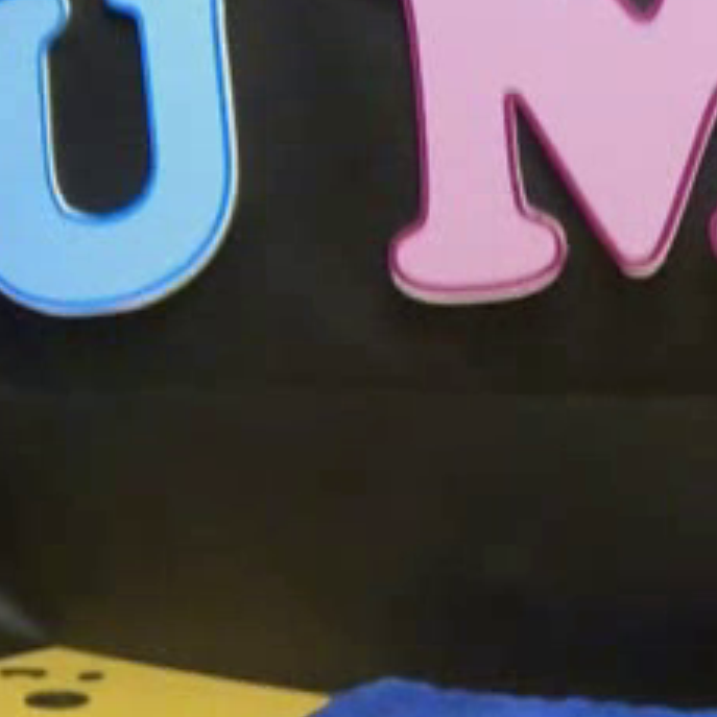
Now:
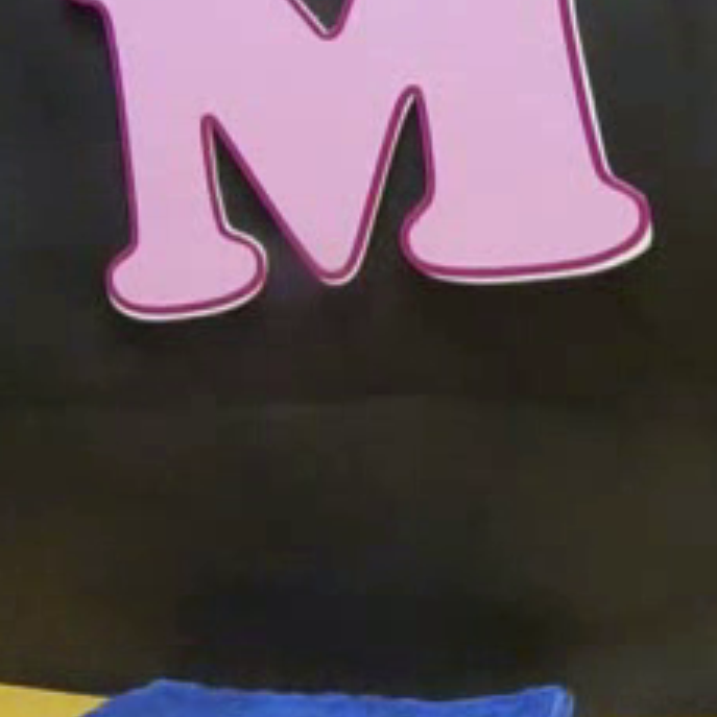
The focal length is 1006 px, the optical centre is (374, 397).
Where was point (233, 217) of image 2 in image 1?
[533, 198]
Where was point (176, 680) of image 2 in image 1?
[405, 679]
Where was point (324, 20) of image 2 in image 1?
[637, 4]
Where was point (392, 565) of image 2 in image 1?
[666, 567]
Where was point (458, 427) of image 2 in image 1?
out of view
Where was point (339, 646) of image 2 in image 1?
[596, 650]
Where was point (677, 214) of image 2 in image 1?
out of view
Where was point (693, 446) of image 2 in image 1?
out of view
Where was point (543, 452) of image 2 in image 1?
out of view
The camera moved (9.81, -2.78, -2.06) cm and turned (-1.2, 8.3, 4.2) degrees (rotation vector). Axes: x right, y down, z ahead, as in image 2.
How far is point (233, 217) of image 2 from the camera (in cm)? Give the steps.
In image 1: (533, 198)
Lens distortion: too large to triangulate
Depth by eye ≈ 69.0 cm
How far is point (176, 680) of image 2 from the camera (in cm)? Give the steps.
In image 1: (405, 679)
Lens distortion: too large to triangulate
Depth by eye ≈ 79.1 cm
